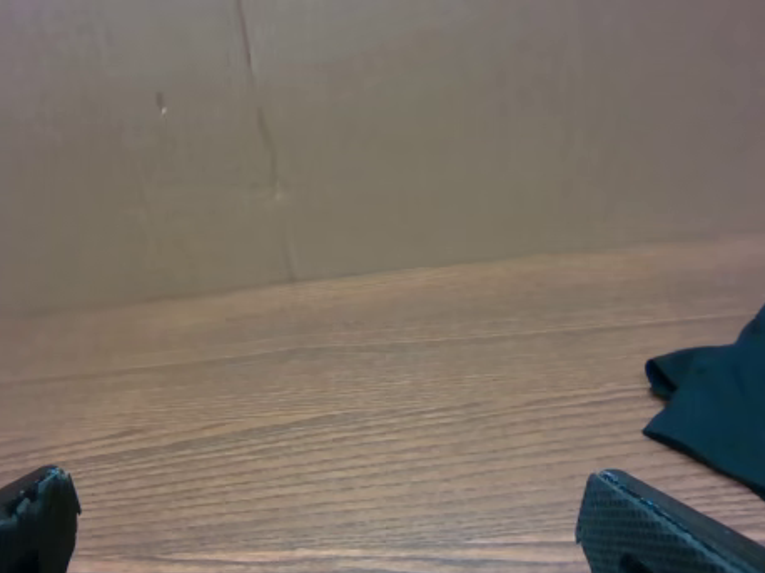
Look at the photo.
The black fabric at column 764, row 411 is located 364 mm from the end effector's fingertips.
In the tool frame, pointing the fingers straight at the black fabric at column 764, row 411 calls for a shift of 270 mm to the right and 132 mm down.
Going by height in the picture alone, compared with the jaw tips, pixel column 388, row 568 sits lower.
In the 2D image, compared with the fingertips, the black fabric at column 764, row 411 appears higher.
